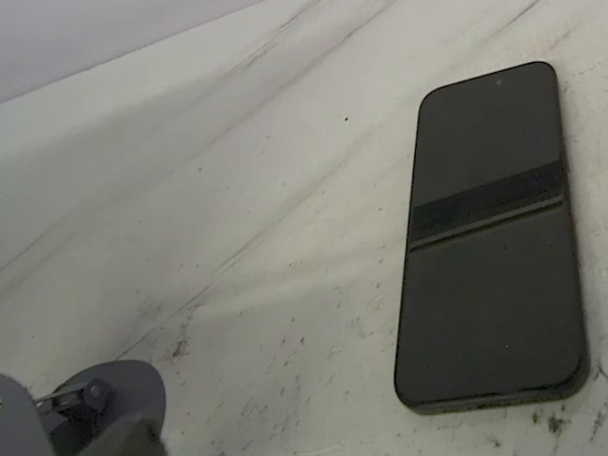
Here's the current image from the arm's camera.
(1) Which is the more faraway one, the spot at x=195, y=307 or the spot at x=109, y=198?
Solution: The spot at x=109, y=198
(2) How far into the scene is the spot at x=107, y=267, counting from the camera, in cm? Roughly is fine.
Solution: 39 centimeters
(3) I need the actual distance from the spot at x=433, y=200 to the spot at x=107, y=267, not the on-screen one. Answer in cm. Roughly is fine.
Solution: 19 centimeters
